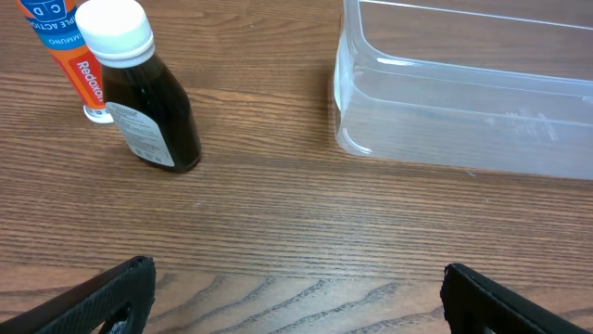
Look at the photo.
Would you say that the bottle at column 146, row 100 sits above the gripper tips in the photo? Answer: Yes.
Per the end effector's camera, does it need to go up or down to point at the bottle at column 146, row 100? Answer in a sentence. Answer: As shown by the wrist cam, the gripper reaches the bottle at column 146, row 100 in aim by moving up.
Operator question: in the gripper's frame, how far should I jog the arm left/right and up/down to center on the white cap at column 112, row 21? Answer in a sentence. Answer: The sideways and vertical offset from the gripper's axis to the white cap at column 112, row 21 is 0.084 metres left and 0.072 metres up.
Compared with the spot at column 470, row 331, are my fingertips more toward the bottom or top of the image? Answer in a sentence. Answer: The fingertips are closer to the top edge than the spot at column 470, row 331.
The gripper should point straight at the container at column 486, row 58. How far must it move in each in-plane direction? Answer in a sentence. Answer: Along its own axes, the gripper should go toward the container at column 486, row 58 by 0.216 metres right and 0.034 metres up.
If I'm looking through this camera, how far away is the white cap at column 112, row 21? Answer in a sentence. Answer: As far as I can tell, the white cap at column 112, row 21 is 0.136 metres from the camera.
